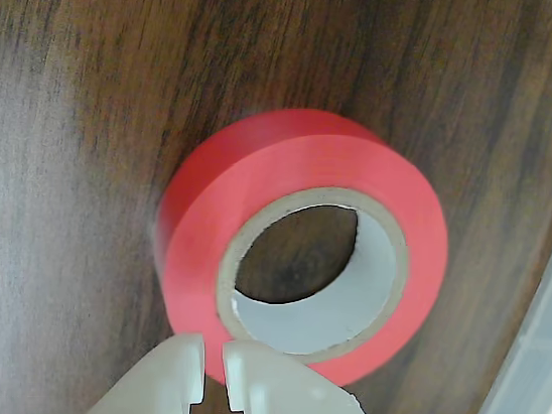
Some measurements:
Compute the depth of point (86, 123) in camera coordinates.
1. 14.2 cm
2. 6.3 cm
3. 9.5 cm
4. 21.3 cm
1.
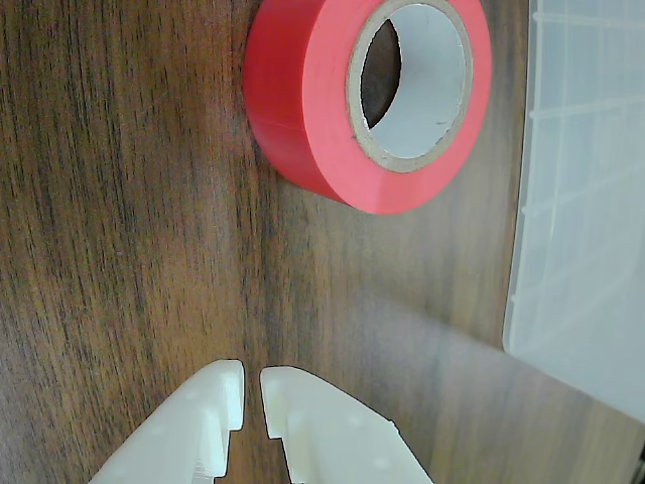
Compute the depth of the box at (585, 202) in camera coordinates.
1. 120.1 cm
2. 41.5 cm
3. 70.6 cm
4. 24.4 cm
4.
